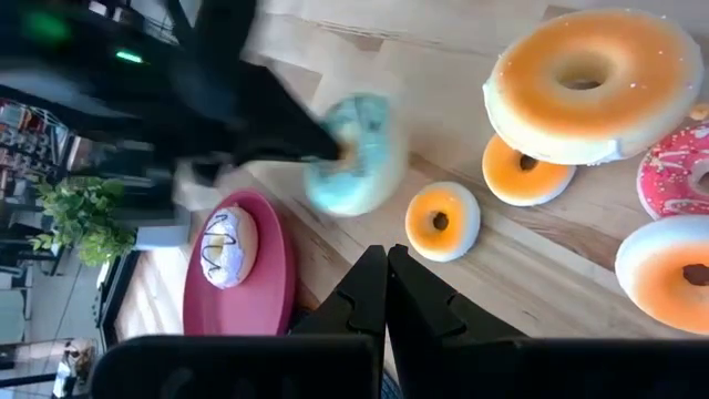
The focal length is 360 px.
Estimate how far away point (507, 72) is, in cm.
17.6
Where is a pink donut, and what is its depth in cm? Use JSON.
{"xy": [672, 170], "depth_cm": 15.0}
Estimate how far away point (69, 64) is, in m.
0.177
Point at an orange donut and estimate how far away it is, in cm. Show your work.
Pixel: (525, 181)
Edge pixels: (483, 161), (560, 192)
Span in pixels = √((560 - 483)² + (192 - 161)²) = 83 px
True span ≈ 4.4 cm
Distance = focal length · true span / span in pixels = 360 · 4.4 / 83 = 19.1 cm
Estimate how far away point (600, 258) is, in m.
0.175
